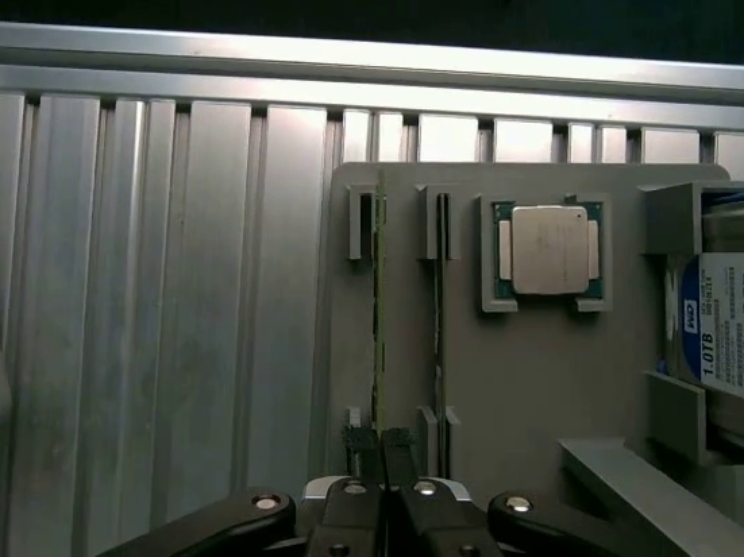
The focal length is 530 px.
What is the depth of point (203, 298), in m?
0.274
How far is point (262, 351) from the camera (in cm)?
27.3
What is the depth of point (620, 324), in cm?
27.0
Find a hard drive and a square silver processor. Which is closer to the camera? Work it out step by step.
Hard drive: at (737, 329), depth ≈ 21.5 cm
Square silver processor: at (550, 250), depth ≈ 25.6 cm
Comparison: 21.5 < 25.6
Closer: hard drive
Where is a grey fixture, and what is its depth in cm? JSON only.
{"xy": [528, 382], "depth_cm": 26.8}
